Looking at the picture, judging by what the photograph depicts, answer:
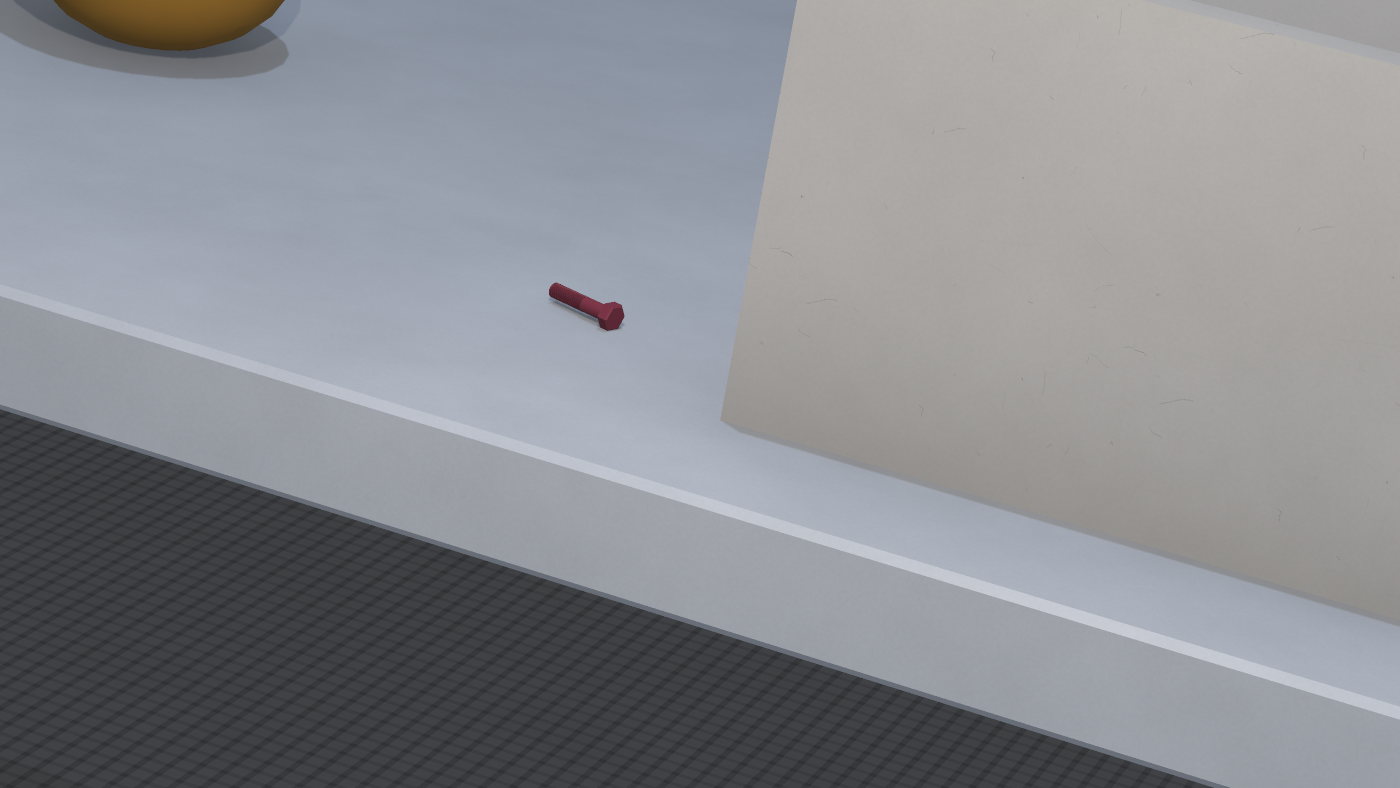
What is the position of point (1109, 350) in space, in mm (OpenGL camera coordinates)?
(91, 10, -913)

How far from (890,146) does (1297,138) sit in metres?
0.092

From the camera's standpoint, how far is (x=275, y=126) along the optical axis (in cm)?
111.0

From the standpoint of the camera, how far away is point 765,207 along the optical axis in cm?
93.3

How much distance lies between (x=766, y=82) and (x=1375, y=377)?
1.245 ft

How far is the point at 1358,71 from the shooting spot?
876 millimetres

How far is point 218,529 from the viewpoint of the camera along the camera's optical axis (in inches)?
102.84

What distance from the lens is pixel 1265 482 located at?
0.907 m

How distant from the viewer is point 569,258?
1.045m

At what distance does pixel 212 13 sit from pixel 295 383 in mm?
231

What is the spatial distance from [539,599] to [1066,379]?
1.691 m

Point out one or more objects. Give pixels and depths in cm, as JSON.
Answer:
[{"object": "bolt", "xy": [590, 306], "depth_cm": 100.0}]

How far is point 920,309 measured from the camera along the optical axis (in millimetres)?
926

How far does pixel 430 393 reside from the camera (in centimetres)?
93.5

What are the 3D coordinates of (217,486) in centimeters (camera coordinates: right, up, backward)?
(-31.3, -6.0, -268.0)

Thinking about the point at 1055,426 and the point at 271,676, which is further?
the point at 271,676

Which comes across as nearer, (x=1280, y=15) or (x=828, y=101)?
(x=828, y=101)

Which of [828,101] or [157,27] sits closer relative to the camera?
[828,101]
